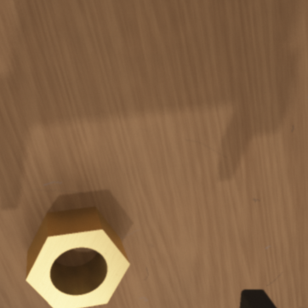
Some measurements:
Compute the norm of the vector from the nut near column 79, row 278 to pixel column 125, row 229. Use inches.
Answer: It's about 1.2 inches.
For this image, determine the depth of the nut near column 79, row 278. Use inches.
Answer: It's roughly 6.7 inches from the lens.
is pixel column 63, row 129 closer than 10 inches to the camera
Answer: yes
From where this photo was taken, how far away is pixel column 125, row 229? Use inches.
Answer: 7.0 inches, roughly.
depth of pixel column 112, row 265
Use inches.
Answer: 6.2 inches.
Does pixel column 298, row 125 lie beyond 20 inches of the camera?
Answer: no
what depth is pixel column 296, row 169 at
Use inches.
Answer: 7.6 inches or so.
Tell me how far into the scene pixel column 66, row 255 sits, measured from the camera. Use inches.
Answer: Roughly 6.8 inches.
